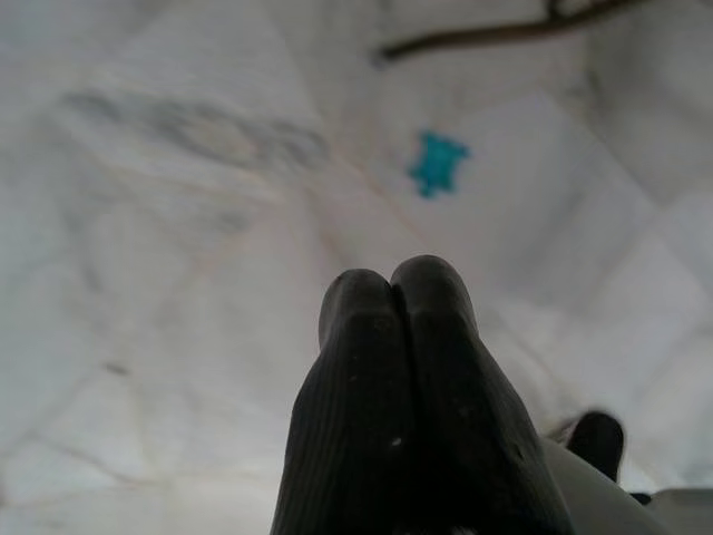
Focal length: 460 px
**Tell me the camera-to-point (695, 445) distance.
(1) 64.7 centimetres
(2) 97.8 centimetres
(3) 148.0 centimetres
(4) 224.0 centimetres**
(1)

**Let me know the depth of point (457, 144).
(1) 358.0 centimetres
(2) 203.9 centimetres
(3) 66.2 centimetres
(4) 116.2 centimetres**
(3)

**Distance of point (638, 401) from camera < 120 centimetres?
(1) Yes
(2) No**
(1)

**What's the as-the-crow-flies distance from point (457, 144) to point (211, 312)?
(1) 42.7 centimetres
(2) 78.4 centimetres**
(1)

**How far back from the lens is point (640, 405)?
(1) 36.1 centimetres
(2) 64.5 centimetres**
(2)

